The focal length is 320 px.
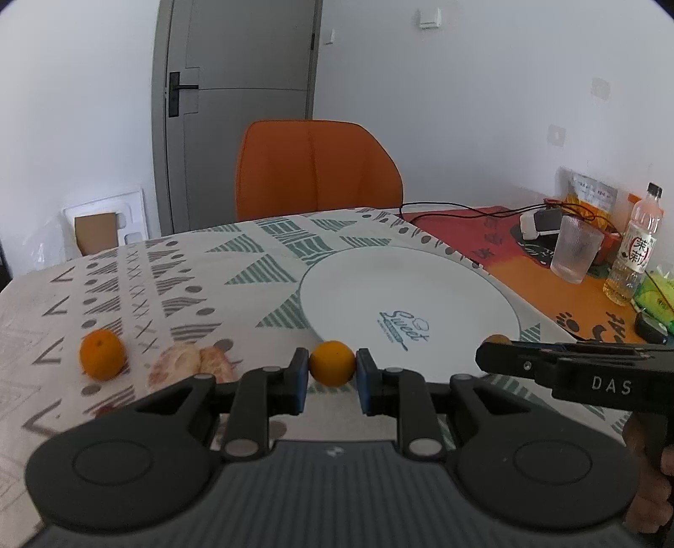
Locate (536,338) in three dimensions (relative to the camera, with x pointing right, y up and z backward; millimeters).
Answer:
(224, -63, -294)

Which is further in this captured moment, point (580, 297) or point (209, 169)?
point (209, 169)

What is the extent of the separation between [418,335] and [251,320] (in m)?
0.156

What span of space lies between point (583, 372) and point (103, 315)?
383mm

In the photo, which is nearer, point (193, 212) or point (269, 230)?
point (269, 230)

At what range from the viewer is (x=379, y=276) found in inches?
13.40

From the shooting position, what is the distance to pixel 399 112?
107.9 cm

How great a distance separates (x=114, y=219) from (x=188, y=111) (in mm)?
644

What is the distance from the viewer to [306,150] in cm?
76.8

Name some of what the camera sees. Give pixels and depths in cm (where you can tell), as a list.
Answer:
- bottle (634, 253)
- orange chair (316, 169): 79.6 cm
- white plate (379, 291): 33.0 cm
- peeled citrus (192, 366)
- small orange fruit (332, 363): 13.6 cm
- glass (575, 249)

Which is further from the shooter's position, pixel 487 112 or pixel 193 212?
pixel 193 212

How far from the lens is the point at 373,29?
3.386ft

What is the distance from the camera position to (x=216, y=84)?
1.253m

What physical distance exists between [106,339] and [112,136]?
1469 mm

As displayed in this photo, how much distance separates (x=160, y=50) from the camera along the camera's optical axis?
1.002m

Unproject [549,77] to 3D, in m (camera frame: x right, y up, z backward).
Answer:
(0.579, 0.552, -0.560)

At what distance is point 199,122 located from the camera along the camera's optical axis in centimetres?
131.2

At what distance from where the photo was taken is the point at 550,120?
2.001 feet
